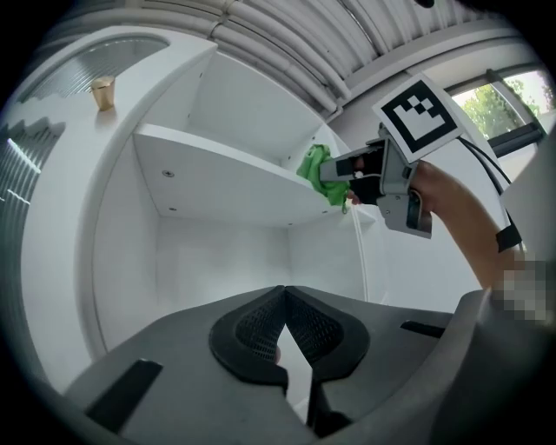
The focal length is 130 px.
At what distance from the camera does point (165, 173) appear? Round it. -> 13 centimetres
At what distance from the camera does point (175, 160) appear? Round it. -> 11 centimetres
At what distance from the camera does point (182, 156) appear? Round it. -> 11 centimetres
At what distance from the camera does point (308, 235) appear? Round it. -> 42 centimetres
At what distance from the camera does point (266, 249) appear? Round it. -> 41 centimetres
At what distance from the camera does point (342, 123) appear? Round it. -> 97 centimetres
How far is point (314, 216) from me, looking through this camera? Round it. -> 37 centimetres
